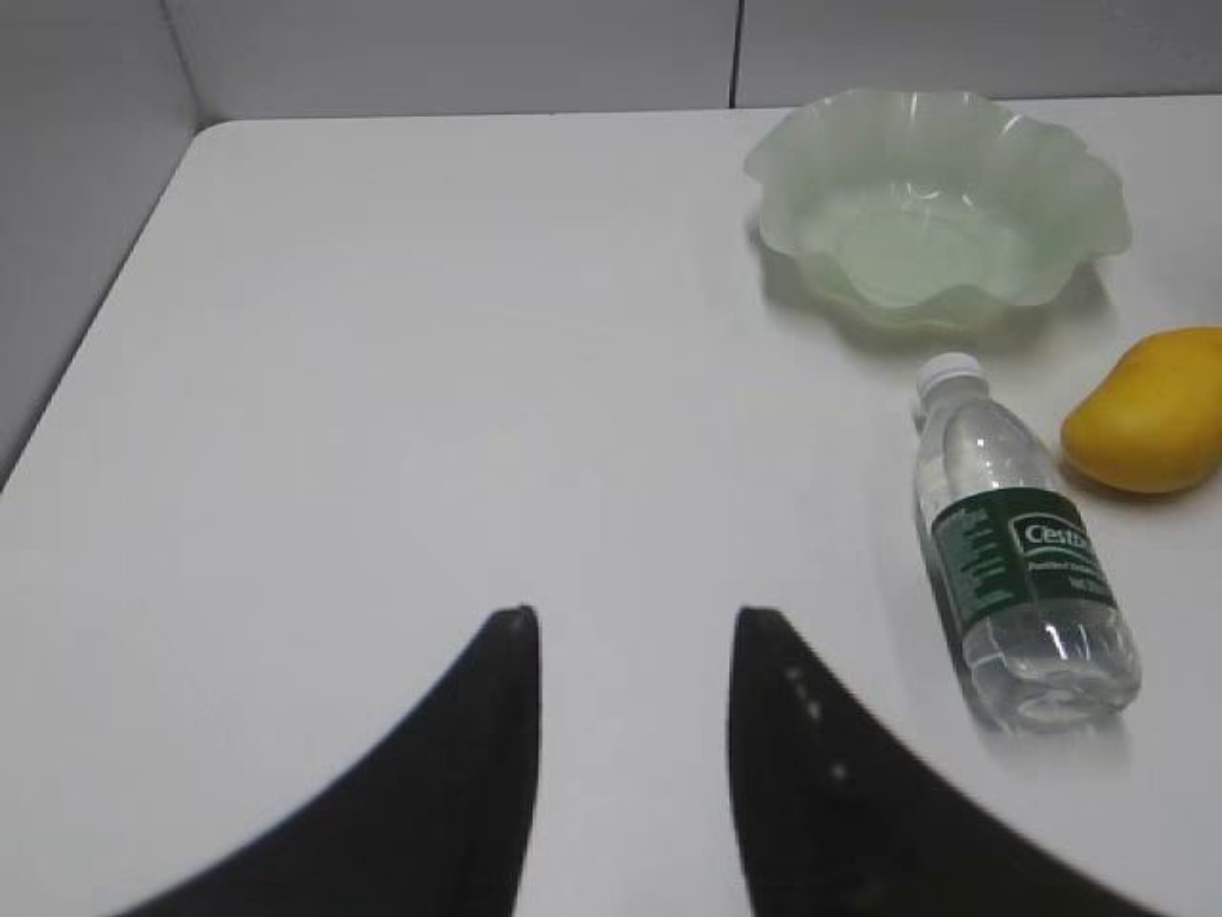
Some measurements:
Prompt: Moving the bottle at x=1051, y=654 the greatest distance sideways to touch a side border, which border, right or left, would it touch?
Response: left

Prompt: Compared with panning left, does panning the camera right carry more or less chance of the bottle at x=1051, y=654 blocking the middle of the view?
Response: more

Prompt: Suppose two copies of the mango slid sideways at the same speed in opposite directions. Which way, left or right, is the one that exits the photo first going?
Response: right

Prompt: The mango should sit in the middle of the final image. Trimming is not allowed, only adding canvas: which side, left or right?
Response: right

